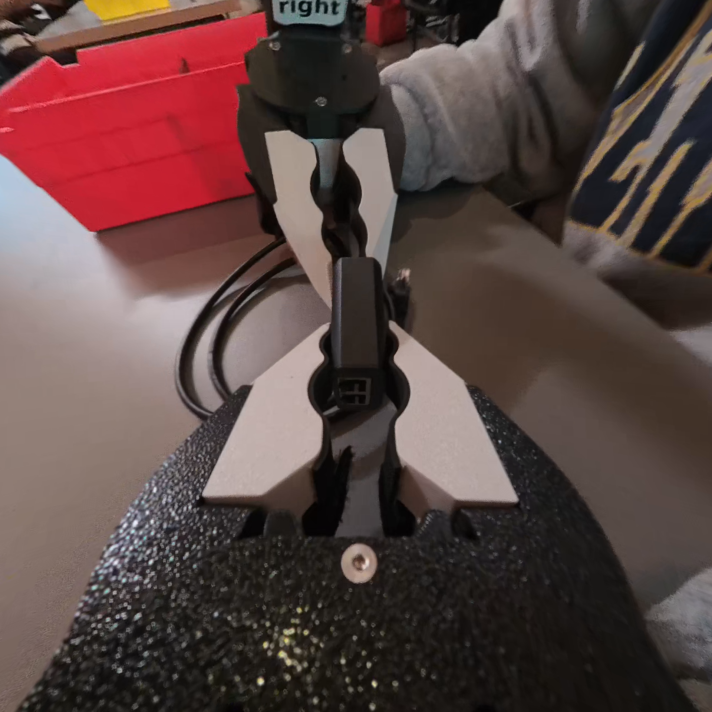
Depth-wise, of the surface at (25, 381) and the surface at (356, 436), the nearer is the surface at (356, 436).
Comparing how far the surface at (10, 240) and the surface at (423, 328) are from the camera, the nearer is the surface at (423, 328).
When the surface at (229, 543) and the surface at (511, 401) are compared by distance to the camera, the closer is the surface at (229, 543).
